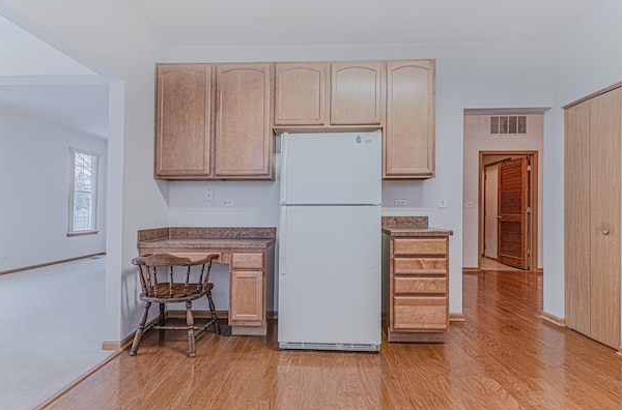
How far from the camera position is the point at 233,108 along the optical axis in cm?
316

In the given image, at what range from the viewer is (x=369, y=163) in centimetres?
267

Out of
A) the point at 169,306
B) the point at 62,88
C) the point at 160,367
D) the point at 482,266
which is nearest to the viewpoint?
the point at 160,367

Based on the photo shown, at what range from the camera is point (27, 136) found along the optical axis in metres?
6.06

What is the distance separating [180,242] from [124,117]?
1.06m

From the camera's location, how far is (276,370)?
2.36 m

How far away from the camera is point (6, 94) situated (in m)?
4.95

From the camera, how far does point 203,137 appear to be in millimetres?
3178

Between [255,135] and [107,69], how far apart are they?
1186 mm

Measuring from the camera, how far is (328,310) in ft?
8.73

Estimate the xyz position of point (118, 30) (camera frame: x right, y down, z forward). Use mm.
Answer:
(-1422, -1291, 2645)

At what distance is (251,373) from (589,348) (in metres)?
2.57

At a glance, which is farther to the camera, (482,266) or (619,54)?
(482,266)

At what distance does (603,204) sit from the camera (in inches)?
110

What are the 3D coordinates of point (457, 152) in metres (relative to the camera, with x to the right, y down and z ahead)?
(1.40, -0.50, 3.39)

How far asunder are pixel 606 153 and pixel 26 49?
480 centimetres

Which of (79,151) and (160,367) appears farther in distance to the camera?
(79,151)

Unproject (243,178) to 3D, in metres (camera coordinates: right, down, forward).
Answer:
(-0.61, -0.24, 3.21)

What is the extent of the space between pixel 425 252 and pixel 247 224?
170 cm

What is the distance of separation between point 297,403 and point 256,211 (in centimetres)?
192

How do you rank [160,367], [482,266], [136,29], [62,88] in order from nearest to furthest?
1. [160,367]
2. [136,29]
3. [62,88]
4. [482,266]

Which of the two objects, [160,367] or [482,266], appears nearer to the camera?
[160,367]

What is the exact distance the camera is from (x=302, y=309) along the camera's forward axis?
268 centimetres
